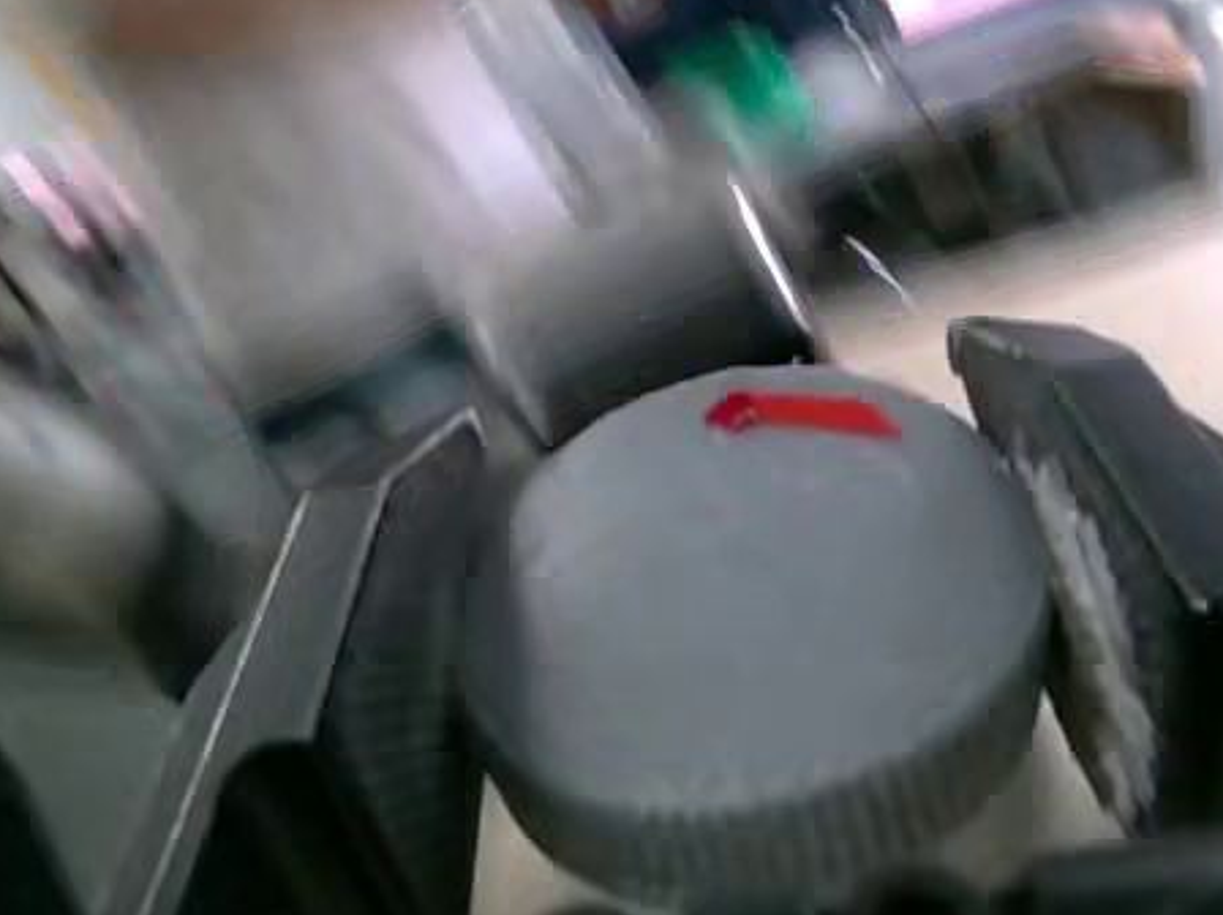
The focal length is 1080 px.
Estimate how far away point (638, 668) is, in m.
0.08
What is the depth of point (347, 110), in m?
1.06
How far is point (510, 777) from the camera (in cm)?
7.4
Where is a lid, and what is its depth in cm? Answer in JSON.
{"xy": [755, 622], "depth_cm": 7.7}
